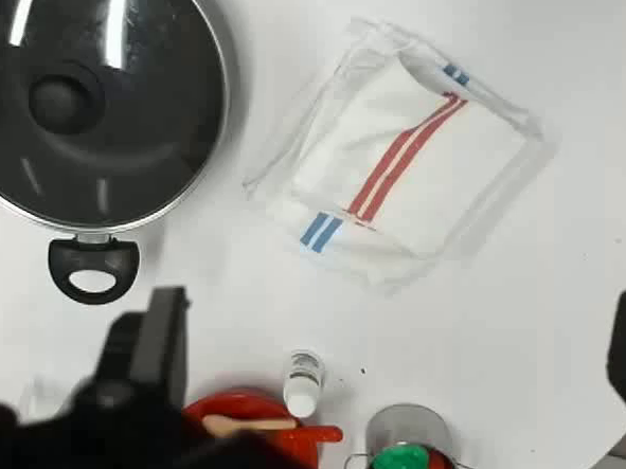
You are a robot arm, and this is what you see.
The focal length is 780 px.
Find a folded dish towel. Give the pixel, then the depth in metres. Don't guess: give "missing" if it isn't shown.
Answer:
(408, 163), 0.69 m
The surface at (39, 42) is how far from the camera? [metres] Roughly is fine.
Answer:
~0.68 m
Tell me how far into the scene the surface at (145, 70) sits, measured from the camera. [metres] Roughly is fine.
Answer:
~0.68 m
